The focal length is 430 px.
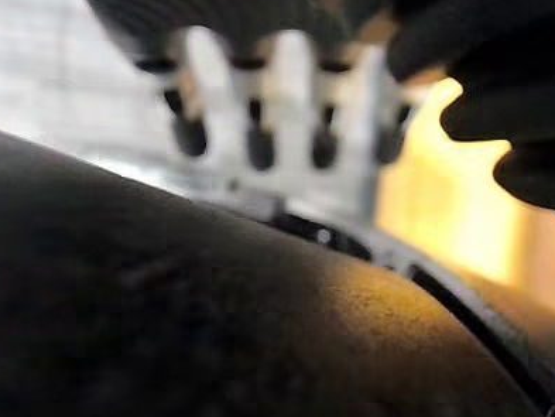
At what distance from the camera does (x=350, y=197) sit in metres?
0.664

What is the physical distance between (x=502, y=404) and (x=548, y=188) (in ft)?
0.130

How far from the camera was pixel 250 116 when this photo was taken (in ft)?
0.497

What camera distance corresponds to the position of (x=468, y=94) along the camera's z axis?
6.8cm

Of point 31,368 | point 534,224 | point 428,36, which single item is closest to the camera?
point 31,368

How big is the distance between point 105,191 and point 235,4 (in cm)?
4.8

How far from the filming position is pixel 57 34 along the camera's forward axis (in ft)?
1.783

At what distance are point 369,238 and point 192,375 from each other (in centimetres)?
8.2

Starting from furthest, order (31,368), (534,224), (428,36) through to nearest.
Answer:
(534,224) > (428,36) > (31,368)

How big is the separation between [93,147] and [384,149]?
0.492 meters

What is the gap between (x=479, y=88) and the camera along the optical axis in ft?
0.216

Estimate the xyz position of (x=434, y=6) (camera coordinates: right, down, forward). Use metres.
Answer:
(0.021, -0.027, 0.062)

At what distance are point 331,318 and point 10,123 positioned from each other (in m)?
0.606

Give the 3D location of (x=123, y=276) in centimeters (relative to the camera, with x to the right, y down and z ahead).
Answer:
(-1.7, 0.8, 4.7)

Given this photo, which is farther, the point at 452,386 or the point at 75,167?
the point at 75,167

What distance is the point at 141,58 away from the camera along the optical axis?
0.384ft

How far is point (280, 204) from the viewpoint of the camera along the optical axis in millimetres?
168

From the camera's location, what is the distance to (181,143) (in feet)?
0.601

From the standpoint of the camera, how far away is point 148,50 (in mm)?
110

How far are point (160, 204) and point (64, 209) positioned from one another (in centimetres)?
1.3

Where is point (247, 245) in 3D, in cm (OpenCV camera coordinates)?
(-0.4, 0.5, 5.5)

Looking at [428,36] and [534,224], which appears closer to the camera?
[428,36]

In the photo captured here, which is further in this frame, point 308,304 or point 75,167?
point 75,167
